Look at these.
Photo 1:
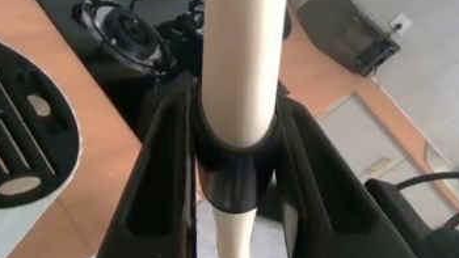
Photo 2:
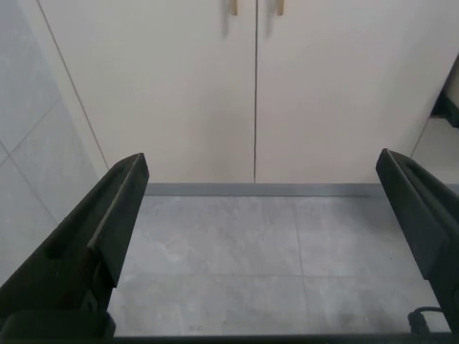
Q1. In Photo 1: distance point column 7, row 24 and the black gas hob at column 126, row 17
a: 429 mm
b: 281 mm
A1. b

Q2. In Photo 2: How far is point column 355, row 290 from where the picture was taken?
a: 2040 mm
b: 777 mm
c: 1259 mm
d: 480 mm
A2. b

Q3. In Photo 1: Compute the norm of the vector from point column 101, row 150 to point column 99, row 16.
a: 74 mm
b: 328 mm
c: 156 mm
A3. b

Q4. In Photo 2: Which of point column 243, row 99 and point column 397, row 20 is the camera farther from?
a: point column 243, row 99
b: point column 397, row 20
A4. a

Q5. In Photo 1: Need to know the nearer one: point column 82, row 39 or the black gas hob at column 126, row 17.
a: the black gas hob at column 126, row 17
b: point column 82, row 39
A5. b

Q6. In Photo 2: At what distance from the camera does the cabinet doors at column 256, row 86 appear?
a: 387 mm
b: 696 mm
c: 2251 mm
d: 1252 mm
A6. b

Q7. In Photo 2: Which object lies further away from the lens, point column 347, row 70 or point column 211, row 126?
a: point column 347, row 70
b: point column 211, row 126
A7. b

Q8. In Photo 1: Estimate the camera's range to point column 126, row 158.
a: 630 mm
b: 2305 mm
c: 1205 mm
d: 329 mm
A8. a

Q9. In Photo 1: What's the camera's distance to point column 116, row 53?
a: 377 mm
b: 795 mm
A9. b

